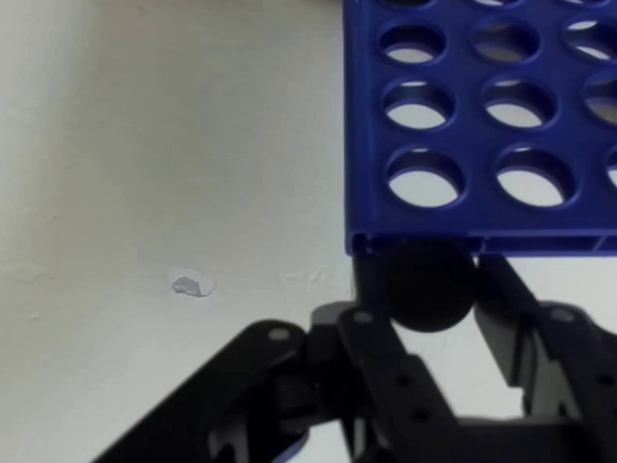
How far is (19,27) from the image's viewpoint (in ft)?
0.925

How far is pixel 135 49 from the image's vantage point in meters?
0.309

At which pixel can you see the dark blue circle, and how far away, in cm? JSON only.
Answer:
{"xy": [430, 289], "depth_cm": 16.1}

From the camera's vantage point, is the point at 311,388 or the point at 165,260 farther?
the point at 165,260

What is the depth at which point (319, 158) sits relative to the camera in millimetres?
335

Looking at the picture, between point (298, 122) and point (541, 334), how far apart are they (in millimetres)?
244

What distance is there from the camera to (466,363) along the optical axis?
32.3cm

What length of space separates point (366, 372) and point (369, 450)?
13mm

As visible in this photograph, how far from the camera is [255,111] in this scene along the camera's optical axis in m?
0.329

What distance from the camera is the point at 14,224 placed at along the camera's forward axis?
238 mm

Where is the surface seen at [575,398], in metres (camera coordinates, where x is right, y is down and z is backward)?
(0.043, 0.027, -0.092)

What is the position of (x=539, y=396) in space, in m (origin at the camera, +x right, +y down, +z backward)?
(0.048, 0.034, -0.118)

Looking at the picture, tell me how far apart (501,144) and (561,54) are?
0.054 metres

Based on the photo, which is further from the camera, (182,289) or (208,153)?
(208,153)

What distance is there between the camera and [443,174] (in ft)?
0.587

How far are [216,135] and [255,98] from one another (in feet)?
0.132

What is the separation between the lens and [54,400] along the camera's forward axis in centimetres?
21.6

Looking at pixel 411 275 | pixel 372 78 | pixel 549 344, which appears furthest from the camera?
pixel 372 78
